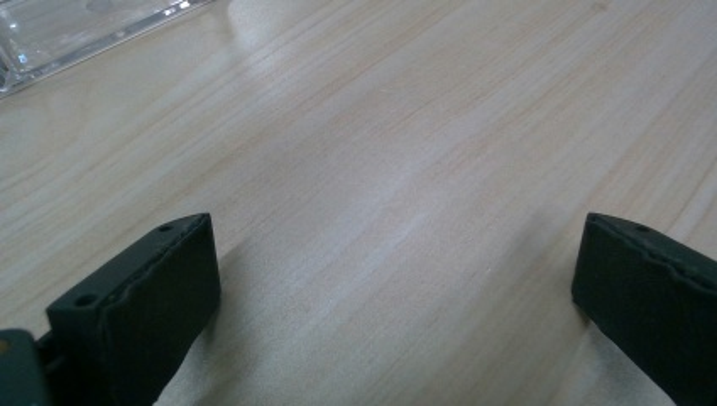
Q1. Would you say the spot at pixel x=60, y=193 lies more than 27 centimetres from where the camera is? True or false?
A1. False

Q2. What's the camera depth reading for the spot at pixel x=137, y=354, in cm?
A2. 6.0 centimetres

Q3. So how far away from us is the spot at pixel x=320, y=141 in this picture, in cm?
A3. 11.9 centimetres

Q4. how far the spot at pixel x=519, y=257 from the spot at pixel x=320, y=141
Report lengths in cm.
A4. 7.0 centimetres

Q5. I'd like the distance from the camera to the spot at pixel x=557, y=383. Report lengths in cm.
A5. 8.9 centimetres

